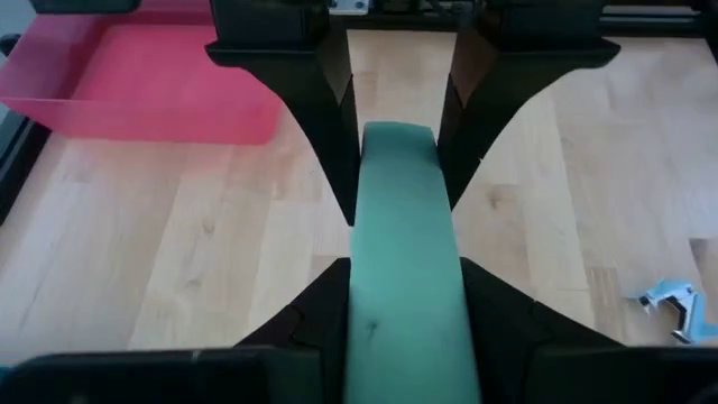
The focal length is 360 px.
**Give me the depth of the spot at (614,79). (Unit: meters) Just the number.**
0.393

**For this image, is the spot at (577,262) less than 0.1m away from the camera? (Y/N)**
N

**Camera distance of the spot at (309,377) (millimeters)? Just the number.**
55

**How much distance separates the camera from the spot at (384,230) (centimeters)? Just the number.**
9.9

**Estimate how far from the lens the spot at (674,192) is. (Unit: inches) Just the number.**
13.2

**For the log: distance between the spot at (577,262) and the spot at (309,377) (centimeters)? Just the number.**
32.1

